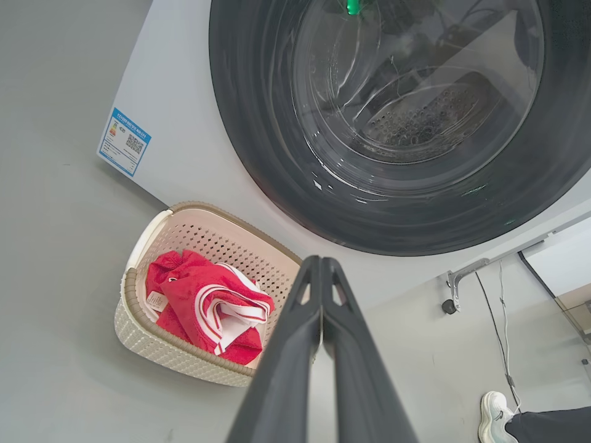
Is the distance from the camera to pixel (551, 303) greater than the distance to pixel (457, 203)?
Yes
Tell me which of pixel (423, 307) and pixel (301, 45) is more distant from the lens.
pixel (423, 307)
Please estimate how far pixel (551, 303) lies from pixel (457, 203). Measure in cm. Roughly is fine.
370
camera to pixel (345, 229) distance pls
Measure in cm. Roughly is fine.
45
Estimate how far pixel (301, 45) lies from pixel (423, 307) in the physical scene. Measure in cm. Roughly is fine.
96
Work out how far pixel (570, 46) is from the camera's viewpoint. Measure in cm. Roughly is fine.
26
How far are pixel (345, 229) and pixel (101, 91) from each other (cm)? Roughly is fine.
59
